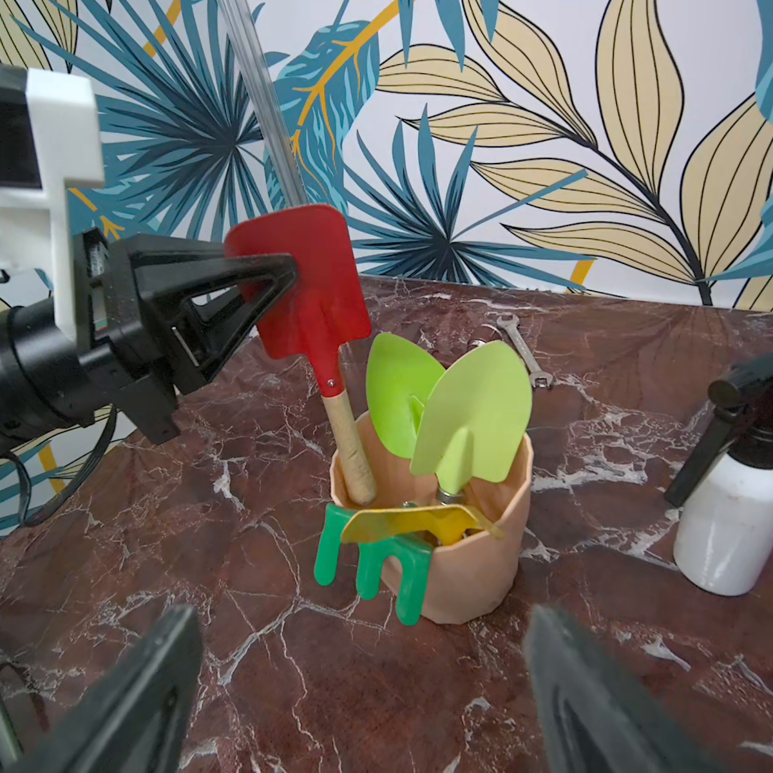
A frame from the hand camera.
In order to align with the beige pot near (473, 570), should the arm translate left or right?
right
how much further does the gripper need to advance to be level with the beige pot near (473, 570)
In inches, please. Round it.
5 inches
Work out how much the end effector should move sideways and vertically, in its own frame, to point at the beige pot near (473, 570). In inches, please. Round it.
3 inches right, 5 inches down
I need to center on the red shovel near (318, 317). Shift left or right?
left
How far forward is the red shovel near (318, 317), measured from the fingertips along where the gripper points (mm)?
188 millimeters
